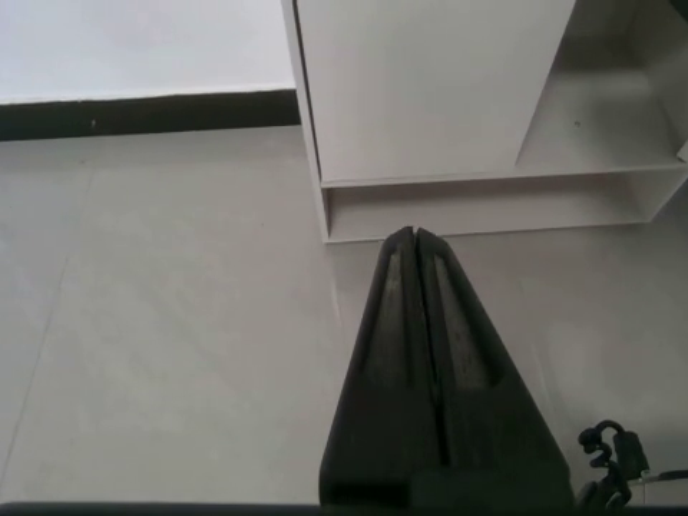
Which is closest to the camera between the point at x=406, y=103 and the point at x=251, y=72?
The nearer one is the point at x=406, y=103.
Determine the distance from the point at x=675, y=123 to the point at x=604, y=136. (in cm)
About 7.6 cm.
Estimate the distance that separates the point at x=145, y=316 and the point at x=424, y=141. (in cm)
Around 36.7 cm, point to point.
